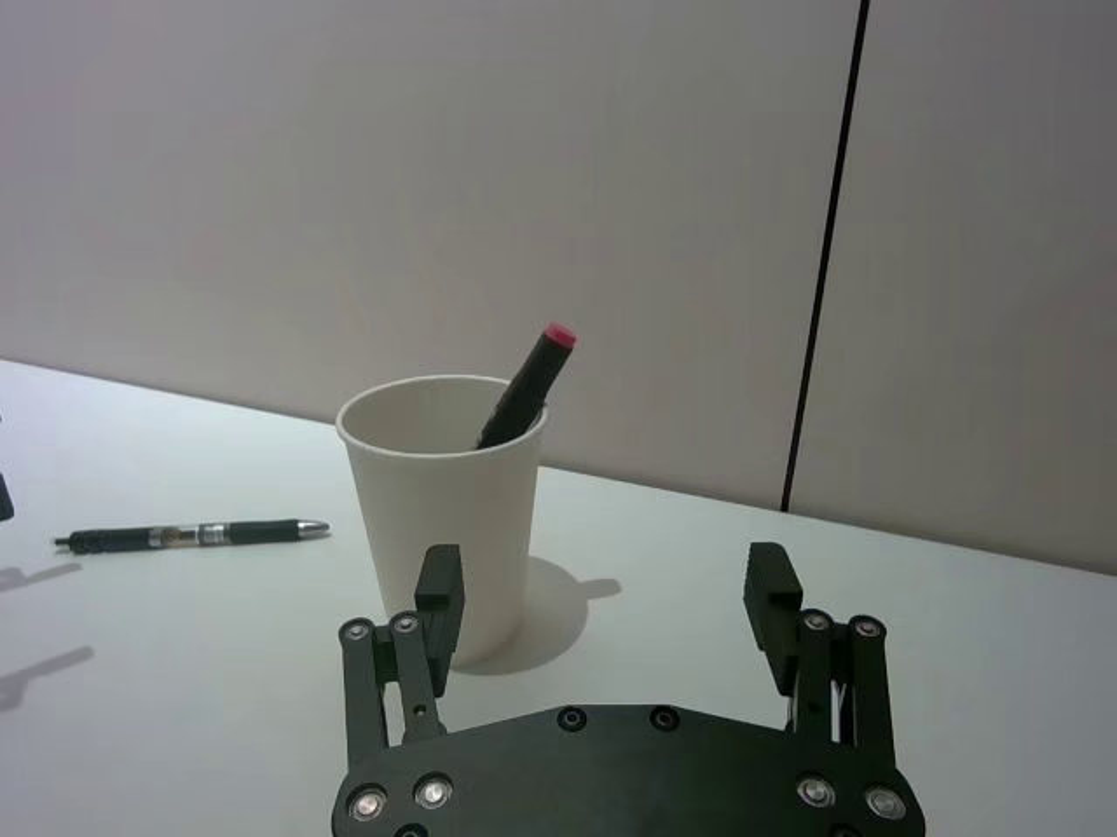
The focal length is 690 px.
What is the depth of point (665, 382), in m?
0.438
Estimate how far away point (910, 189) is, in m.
0.348
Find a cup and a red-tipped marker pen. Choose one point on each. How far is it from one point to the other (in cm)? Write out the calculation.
Cup: at (428, 489), depth: about 25.5 cm
Red-tipped marker pen: at (520, 401), depth: about 29.0 cm
Difference in the image plane: about 4.6 cm
Depth difference = 29.0 - 25.5 = 3.5 cm
Straight-line distance = sqrt(difference in the image plane^2 + depth difference^2) = sqrt(4.6^2 + 3.5^2) = 5.8 cm
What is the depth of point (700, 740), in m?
0.111
